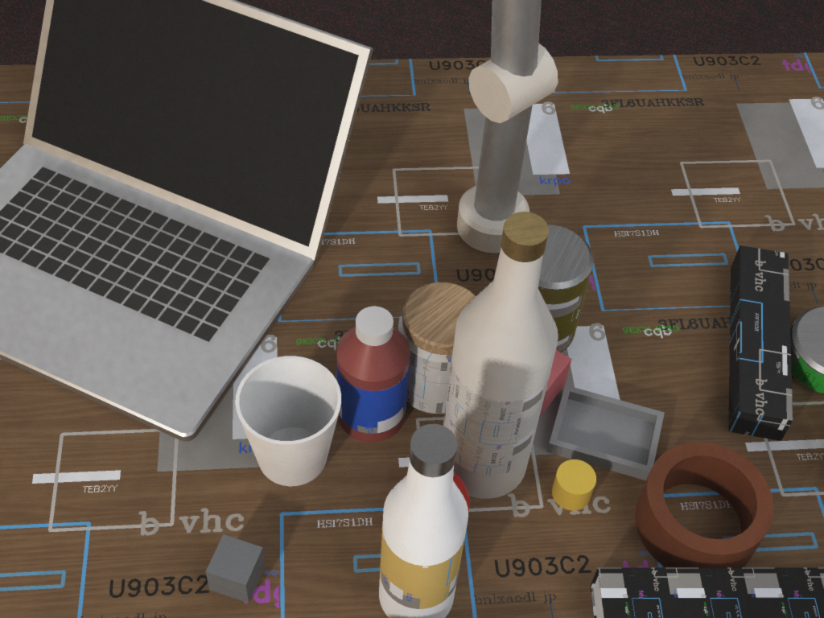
Which sits closer to the camera, pixel 275,451 or the laptop @ 168,196, in this frame? Answer in JSON. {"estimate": "pixel 275,451"}
Could you estimate how far the block @ 236,568 is from the camera? (in millimetres) Answer in JSON. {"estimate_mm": 894}
Pixel 275,451 is how far from the block @ 236,568? (in millimetres) Answer in JSON. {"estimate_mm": 94}
If you stretched a string from the laptop @ 168,196 straight to the tray @ 606,432, how long would it be? (in millimetres) Answer in JSON. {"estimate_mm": 487}
Say how far pixel 618,371 is from pixel 40,335. (in millimetres) Answer in JSON. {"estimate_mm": 528}
I want to know how far the tray @ 606,432 is from the camera. (in millimetres) Answer in JSON. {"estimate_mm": 1022}
What's the depth of pixel 40,335 in this frame? (in millimetres) Answer in JSON. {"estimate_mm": 1047}
Looking at this photo, what's the depth of pixel 188,374? (in millimetres) Answer in JSON. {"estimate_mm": 1028}
